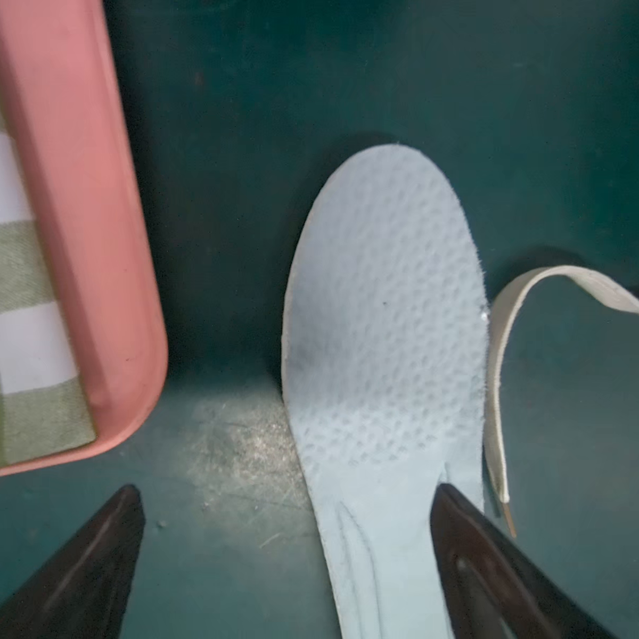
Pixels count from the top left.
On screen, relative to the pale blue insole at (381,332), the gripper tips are lower.
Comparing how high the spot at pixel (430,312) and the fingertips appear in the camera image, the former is higher.
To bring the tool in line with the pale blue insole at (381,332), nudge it right.
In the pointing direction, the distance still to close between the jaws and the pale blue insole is 0.054 m.
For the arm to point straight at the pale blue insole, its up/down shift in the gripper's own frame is 0.021 m up.
